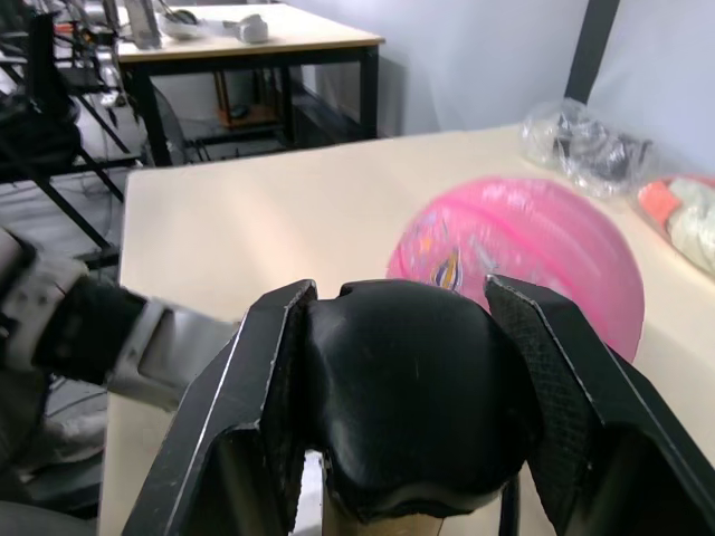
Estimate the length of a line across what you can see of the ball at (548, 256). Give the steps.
Real size ≈ 14.4 cm
Edge pixels: (421, 212), (642, 289)
Size in pixels = √((642 − 421)² + (289 − 212)²) = 234 px
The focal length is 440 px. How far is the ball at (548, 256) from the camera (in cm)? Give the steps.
Depth = focal length × real size / size in pixels = 440 × 14.4 / 234 = 27.1 cm
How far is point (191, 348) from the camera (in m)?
0.268
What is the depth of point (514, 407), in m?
0.069
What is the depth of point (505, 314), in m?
0.086
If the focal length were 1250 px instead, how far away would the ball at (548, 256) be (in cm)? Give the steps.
Depth = focal length × real size / size in pixels = 1250 × 14.4 / 234 = 76.9 cm
